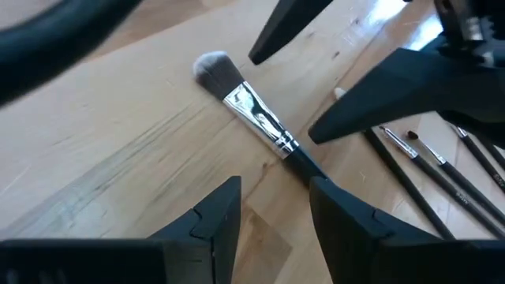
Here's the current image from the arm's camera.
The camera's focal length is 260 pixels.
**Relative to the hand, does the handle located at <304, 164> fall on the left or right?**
Hmm, right.

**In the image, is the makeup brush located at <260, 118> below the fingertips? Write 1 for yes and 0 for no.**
0.

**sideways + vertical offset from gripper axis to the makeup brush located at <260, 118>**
Move 0.007 m to the left and 0.020 m up.

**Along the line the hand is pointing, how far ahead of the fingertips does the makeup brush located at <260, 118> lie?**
About 0.042 m, forward only.

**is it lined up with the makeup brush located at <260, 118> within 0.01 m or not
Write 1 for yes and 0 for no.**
0

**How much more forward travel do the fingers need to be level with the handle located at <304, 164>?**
0.032 m or so.

